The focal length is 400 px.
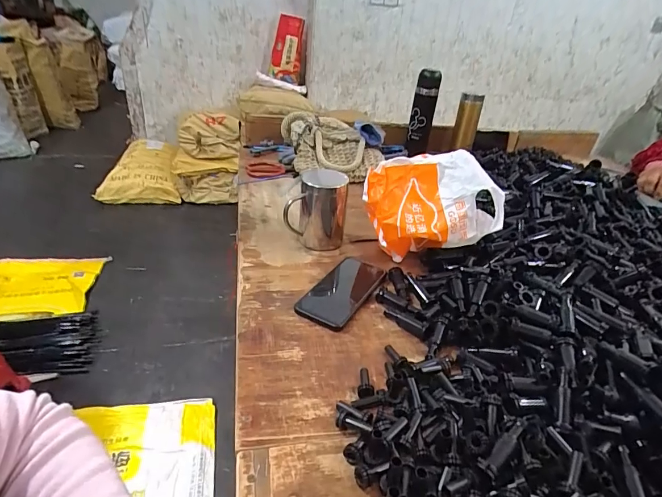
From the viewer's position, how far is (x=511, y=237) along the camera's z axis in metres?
0.659

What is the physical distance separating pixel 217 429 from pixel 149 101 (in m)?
2.046

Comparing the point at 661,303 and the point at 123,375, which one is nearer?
the point at 661,303

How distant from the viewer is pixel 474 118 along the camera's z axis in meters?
1.106

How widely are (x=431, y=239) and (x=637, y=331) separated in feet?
0.901

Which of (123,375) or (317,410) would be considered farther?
(123,375)

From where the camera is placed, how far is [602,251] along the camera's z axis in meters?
0.636

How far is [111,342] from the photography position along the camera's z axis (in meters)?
1.359

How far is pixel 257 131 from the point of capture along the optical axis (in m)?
1.085

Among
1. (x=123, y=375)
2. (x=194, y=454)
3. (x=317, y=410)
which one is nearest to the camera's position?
(x=317, y=410)

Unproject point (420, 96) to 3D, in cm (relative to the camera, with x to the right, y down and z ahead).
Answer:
(23.7, -40.1, 105.5)

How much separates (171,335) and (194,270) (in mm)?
395

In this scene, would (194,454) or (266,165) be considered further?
(194,454)

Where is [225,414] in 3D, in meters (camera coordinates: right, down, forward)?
(-0.316, 0.499, 1.204)

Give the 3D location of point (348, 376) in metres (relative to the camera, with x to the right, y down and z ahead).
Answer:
(0.020, 0.146, 0.457)

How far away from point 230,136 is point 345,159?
1.304 metres

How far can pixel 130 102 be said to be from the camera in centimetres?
241.0

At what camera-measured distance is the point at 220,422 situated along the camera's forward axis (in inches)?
46.18

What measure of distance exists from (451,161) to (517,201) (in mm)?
231

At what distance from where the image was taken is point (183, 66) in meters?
2.392

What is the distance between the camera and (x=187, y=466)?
1077 mm

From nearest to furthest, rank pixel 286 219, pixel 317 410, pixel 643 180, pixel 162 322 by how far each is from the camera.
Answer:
1. pixel 317 410
2. pixel 286 219
3. pixel 643 180
4. pixel 162 322

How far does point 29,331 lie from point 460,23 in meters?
2.684
